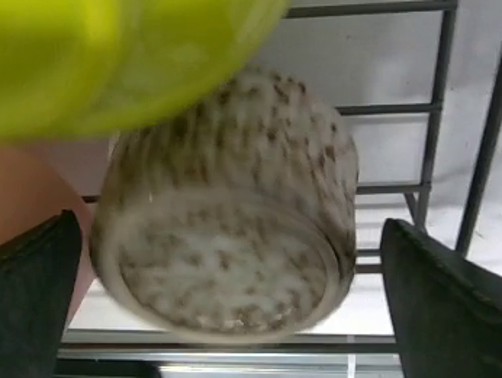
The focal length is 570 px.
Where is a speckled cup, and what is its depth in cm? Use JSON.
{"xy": [222, 230], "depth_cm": 12.6}
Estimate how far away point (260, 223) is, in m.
0.124
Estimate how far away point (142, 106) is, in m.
0.095
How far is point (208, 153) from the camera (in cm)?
12.3
